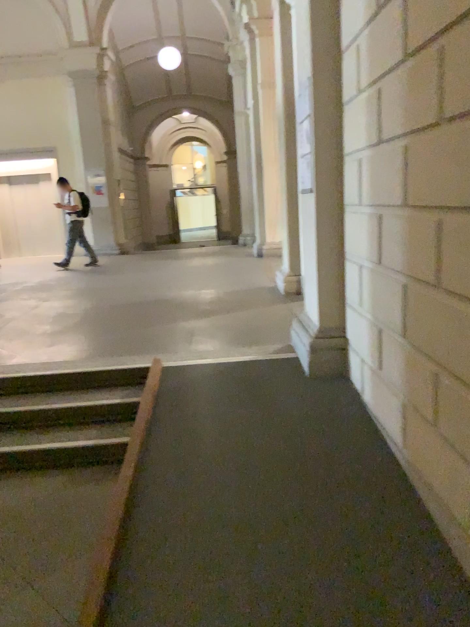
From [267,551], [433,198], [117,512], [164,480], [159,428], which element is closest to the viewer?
[433,198]

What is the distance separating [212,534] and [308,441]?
2.61 ft

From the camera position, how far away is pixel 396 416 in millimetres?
2434

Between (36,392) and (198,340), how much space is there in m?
1.30

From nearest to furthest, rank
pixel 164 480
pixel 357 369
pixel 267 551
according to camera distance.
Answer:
pixel 267 551
pixel 164 480
pixel 357 369

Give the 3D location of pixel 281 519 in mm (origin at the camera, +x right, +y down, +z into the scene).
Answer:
(194, 865, 2125)

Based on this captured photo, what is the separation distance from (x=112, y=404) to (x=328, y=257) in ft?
5.76

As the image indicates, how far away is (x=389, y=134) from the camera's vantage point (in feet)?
7.40

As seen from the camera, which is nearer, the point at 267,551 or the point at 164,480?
the point at 267,551

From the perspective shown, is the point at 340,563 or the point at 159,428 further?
the point at 159,428

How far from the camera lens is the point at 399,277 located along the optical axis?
2.26 metres

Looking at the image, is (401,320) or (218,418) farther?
(218,418)

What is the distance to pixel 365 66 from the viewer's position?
99.8 inches

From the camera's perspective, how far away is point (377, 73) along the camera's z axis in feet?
7.73

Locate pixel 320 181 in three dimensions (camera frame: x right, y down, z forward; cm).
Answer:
(54, -78, 325)

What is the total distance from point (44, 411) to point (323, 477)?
6.73ft

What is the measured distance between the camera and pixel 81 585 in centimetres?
218

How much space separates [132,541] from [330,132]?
2.49m

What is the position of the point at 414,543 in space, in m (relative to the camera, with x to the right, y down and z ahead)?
(0.67, 0.89, 1.95)

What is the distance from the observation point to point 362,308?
114 inches

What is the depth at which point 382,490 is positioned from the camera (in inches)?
88.7

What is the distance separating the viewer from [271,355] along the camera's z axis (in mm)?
3830

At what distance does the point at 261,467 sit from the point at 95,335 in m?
2.51
